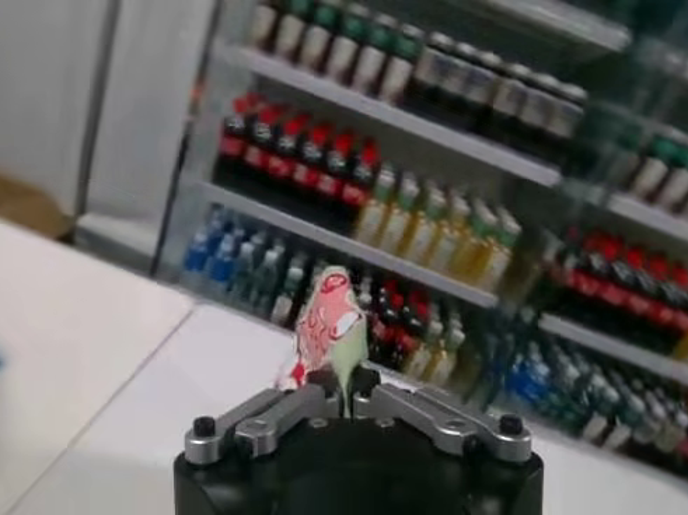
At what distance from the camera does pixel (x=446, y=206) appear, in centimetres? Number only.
129
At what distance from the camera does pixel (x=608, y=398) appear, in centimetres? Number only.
137
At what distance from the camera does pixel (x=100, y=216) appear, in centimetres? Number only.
202
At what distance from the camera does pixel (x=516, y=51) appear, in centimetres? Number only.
139
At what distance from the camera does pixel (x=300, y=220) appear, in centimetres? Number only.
125
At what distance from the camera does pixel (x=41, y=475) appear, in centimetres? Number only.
31
